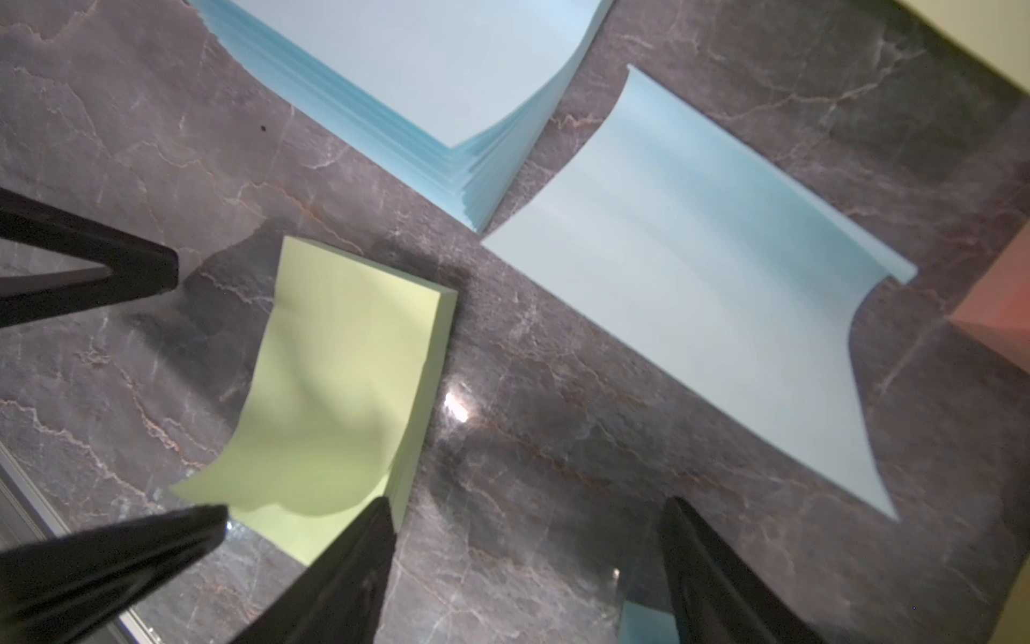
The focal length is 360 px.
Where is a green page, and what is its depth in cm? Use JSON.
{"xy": [327, 430], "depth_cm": 10.2}
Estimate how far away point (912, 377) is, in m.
0.089
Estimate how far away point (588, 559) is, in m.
0.104
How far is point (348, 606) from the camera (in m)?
0.077
